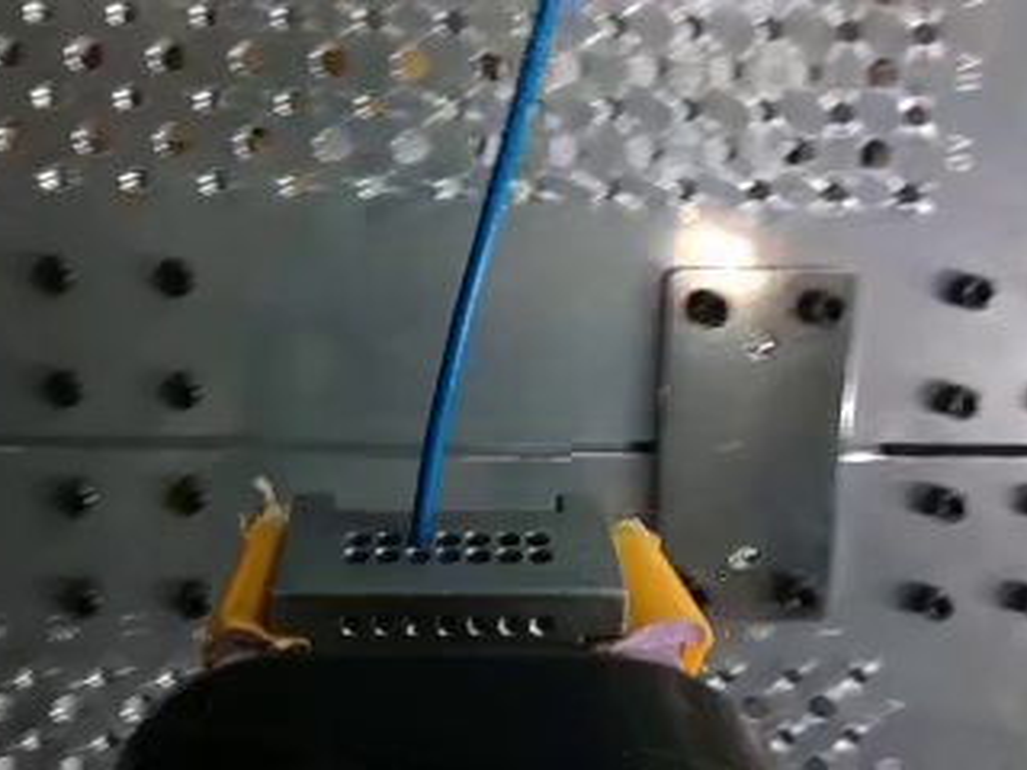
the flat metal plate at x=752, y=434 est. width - 5.1 centimetres
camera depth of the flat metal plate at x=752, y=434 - 26.3 centimetres
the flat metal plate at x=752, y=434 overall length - 9.9 centimetres
